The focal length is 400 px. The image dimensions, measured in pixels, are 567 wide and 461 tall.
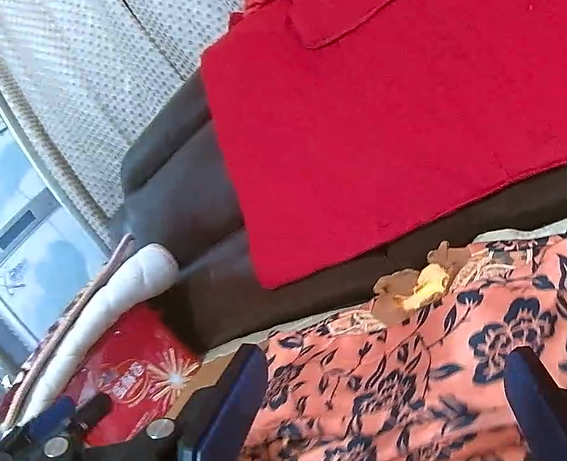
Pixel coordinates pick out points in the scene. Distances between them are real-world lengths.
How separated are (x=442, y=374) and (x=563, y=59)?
1.108ft

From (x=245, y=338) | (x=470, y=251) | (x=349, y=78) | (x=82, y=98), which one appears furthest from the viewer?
(x=82, y=98)

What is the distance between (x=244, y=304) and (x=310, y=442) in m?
0.343

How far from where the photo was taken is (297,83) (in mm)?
546

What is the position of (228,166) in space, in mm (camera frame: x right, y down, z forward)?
(-93, -105, 649)

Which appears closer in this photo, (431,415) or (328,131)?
(431,415)

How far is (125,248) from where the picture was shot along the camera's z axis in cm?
68.1

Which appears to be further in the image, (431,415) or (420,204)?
(420,204)

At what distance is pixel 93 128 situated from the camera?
3.674 feet

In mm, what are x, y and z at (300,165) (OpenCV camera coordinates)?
(22, -90, 549)

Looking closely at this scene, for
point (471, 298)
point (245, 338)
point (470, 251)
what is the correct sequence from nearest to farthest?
point (471, 298), point (470, 251), point (245, 338)

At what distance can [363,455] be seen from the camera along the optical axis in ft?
0.848

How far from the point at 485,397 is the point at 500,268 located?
0.139 meters

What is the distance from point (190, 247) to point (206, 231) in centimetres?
6.3

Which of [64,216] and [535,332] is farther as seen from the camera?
[64,216]

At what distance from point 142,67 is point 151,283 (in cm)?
63.0

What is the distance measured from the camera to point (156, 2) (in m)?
0.850

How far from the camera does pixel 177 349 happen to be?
674mm

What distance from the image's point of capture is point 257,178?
604 mm

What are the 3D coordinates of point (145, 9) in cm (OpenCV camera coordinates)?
(-38.9, -55.8, 86.8)

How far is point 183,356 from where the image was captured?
0.675 m

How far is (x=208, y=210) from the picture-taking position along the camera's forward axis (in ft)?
2.371

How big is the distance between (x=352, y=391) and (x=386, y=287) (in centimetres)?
15.4
